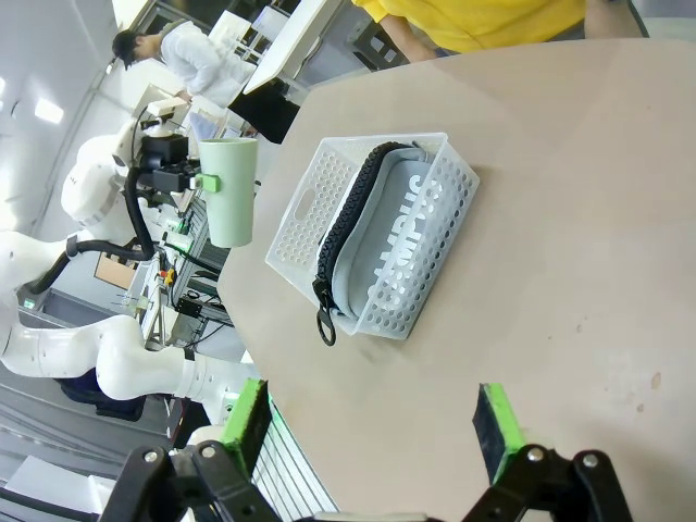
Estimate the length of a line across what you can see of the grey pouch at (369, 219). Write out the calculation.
Real size ≈ 21.7 cm
Edge pixels: (318, 329), (404, 145)
Apparent size = √((404 − 318)² + (329 − 145)²) = 203 px
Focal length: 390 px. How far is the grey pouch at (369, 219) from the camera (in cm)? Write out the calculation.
Depth = focal length × real size ÷ apparent size = 390 × 21.7 ÷ 203 = 41.7 cm
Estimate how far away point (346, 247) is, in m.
0.385
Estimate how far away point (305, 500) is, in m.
0.460
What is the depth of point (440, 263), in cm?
40.1
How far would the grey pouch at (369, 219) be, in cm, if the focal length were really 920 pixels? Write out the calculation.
Depth = focal length × real size ÷ apparent size = 920 × 21.7 ÷ 203 = 98.3 cm
